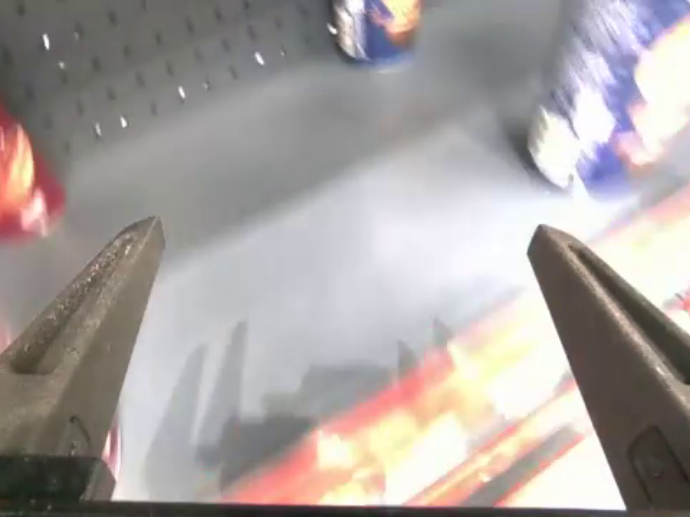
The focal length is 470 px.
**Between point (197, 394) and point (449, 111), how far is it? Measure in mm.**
The straight-line distance between point (449, 111) and point (197, 394) is 270 mm.

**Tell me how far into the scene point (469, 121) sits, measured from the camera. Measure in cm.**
From where the picture was taken, point (469, 121) is about 35.3 cm away.

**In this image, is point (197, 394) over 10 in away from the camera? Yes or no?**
no

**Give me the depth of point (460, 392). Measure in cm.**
Point (460, 392) has a depth from the camera of 23.3 cm.

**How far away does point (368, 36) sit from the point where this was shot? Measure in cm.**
Seen from the camera, point (368, 36) lies at a depth of 38.5 cm.

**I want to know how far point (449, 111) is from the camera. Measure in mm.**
From the viewpoint of this photo, point (449, 111) is 362 mm away.

